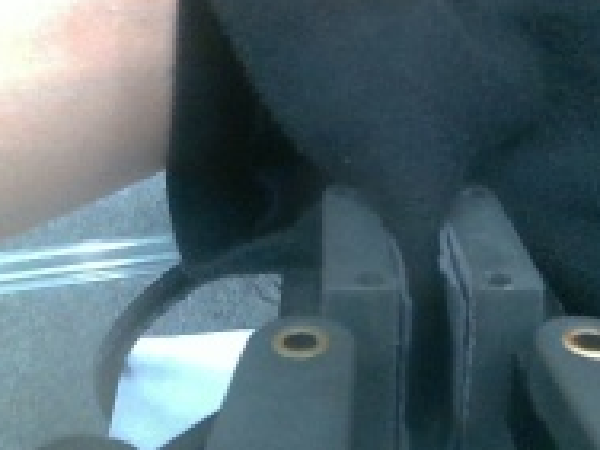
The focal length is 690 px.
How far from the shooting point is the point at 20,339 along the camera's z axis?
116.1cm

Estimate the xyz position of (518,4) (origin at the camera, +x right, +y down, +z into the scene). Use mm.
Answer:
(40, -40, 121)

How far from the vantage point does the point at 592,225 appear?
117mm

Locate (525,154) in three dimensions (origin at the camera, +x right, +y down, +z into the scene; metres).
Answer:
(0.040, -0.012, 0.119)

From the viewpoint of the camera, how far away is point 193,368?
0.270 meters

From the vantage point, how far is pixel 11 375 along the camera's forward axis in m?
1.116

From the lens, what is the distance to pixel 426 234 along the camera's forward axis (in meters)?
0.097

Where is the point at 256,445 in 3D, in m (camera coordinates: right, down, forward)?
(-0.004, 0.019, 0.060)

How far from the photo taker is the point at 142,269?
1.236 meters

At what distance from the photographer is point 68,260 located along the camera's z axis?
126.9 cm

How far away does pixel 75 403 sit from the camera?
3.514ft

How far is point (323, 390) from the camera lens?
6.7 cm
